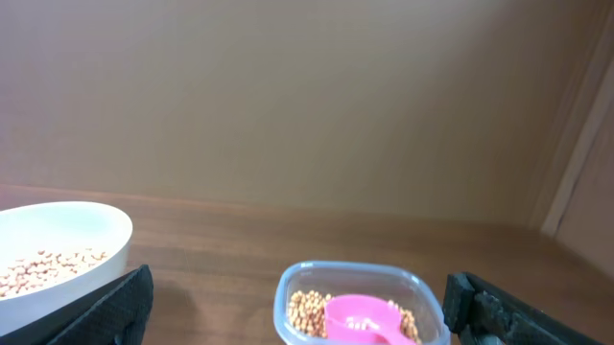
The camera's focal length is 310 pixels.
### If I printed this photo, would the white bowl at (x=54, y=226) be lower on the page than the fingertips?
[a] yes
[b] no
[b] no

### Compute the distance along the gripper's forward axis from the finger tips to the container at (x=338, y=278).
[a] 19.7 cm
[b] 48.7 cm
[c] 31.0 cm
[a] 19.7 cm

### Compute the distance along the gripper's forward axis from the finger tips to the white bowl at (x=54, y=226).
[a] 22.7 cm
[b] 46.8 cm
[a] 22.7 cm

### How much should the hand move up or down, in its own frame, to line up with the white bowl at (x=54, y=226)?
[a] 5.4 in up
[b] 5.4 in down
[b] 5.4 in down

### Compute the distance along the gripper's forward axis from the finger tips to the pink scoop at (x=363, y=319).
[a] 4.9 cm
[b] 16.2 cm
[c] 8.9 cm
[b] 16.2 cm

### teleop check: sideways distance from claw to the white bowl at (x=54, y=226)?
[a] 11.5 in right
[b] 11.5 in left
[b] 11.5 in left

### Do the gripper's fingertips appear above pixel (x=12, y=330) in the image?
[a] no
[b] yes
[b] yes

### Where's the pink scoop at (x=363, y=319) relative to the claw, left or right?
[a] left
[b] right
[b] right

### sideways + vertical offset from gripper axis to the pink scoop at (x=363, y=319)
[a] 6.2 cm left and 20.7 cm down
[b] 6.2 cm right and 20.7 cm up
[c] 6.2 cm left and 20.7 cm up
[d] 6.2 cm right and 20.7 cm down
[d] 6.2 cm right and 20.7 cm down

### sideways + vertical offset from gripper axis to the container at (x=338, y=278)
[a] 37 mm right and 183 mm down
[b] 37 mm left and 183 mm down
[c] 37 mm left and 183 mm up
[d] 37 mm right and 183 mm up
[a] 37 mm right and 183 mm down

